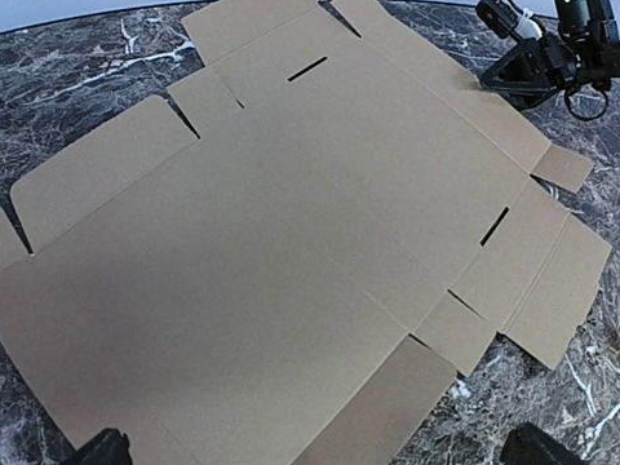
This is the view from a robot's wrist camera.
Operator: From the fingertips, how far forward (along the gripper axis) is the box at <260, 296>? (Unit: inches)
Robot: Roughly 8.7in ahead of the tips.
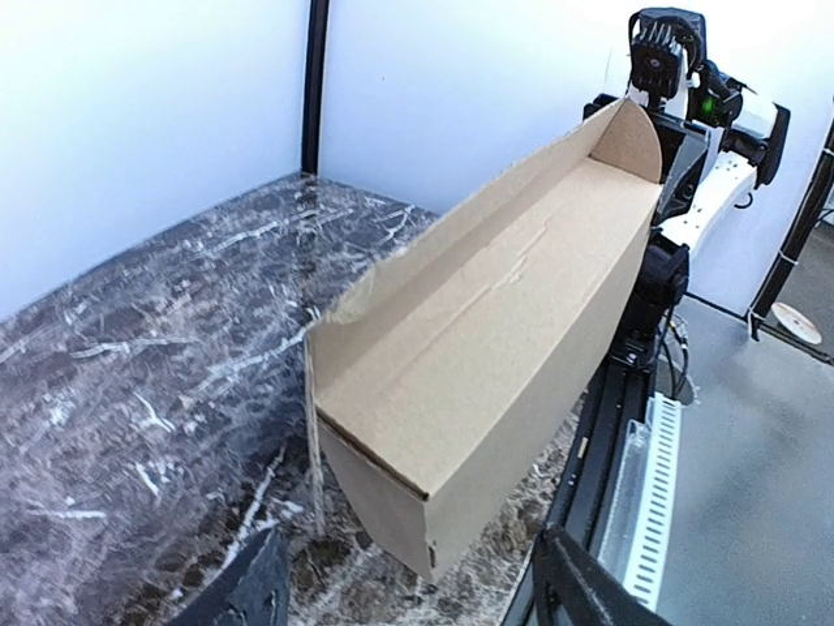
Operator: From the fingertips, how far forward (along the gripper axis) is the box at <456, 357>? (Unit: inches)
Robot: Roughly 3.7in ahead of the tips.
